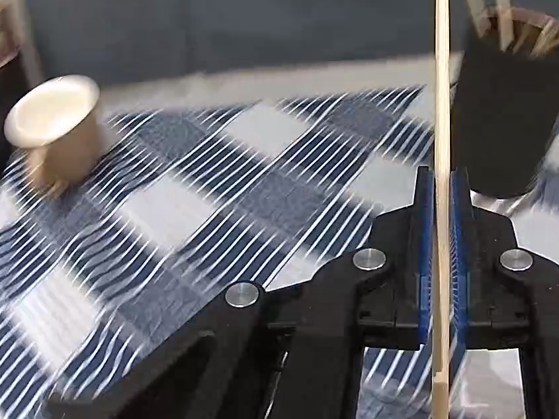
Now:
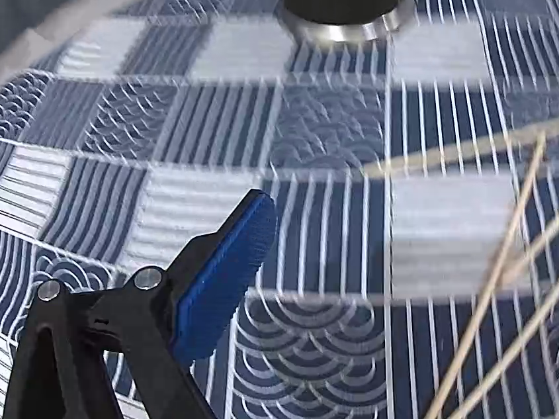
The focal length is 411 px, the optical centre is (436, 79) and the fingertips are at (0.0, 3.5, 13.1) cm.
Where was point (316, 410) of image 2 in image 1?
out of view
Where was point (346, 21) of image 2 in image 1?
[485, 193]
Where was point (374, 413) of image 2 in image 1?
out of view
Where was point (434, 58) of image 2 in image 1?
[539, 244]
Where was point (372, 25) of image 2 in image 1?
[502, 202]
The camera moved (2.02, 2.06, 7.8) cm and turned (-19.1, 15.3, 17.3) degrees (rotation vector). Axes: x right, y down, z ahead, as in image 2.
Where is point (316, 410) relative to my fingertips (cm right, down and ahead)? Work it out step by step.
Same point in image 1: out of view, so can't triangulate
Depth by eye ≈ 12.7 cm
Right of the camera ≈ -5.2 cm
Down from the camera ≈ 14.2 cm
Offset = (right, down, depth) - fingertips = (-5.2, 14.2, 12.7) - (0.0, 3.5, 13.1) = (-5.2, 10.7, -0.4) cm
Is that point where the fingertips would close? no
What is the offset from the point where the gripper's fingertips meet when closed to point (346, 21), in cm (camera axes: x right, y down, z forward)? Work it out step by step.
Same point in image 1: (485, 193)
Lens distortion: too large to triangulate
Depth by eye ≈ 28.8 cm
Right of the camera ≈ -6.5 cm
Down from the camera ≈ -4.2 cm
Offset = (right, down, depth) - fingertips = (-6.5, -4.2, 28.8) - (0.0, 3.5, 13.1) = (-6.5, -7.7, 15.7) cm
Is that point where the fingertips would close? no
